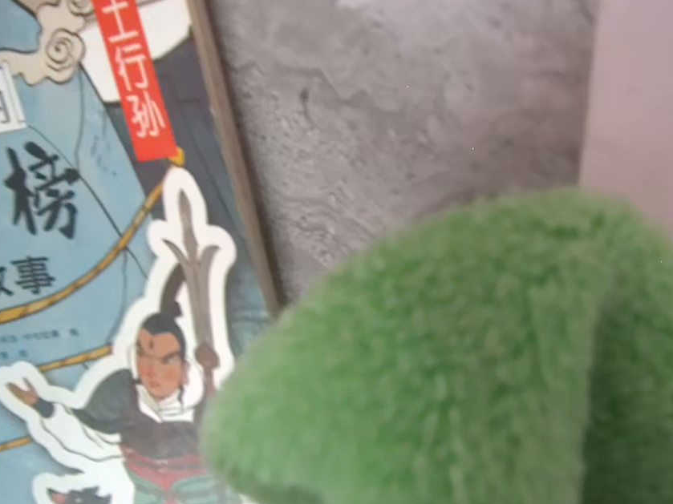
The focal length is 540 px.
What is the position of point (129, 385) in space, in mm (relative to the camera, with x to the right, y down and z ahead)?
(-49, 31, 139)

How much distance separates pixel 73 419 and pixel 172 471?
0.029 m

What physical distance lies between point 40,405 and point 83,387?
0.016 metres

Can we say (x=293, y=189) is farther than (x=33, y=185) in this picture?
No

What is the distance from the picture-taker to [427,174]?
9.7 cm

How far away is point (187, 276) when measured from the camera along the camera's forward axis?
12.7 centimetres

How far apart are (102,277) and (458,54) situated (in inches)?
3.70

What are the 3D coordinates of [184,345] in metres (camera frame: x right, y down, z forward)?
(-0.034, 0.021, 0.131)

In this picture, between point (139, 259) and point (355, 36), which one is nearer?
point (355, 36)

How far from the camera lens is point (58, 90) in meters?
0.128

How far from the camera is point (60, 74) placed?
0.416ft

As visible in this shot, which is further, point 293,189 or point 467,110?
point 293,189

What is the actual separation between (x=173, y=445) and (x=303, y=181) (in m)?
0.073

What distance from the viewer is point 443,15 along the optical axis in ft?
0.284

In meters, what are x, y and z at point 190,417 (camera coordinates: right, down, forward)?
(-0.034, 0.038, 0.135)

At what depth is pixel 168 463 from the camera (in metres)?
0.142

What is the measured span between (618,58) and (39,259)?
0.427 ft

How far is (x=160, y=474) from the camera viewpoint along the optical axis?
14.4cm

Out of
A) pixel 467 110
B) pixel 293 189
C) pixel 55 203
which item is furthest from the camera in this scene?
pixel 55 203

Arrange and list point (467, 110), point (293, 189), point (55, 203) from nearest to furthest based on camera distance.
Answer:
point (467, 110) < point (293, 189) < point (55, 203)

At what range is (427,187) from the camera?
98 millimetres

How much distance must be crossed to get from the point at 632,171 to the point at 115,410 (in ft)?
0.423

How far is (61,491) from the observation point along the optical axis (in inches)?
6.19
